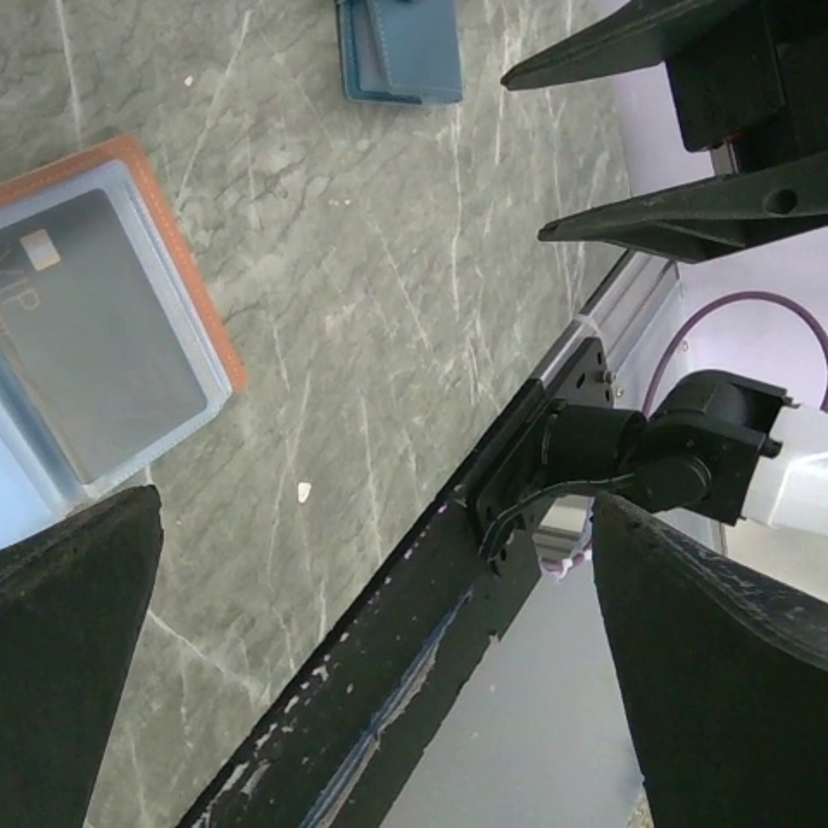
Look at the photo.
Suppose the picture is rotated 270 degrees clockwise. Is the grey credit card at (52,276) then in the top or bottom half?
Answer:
Bottom
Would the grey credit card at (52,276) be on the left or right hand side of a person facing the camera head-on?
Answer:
Right
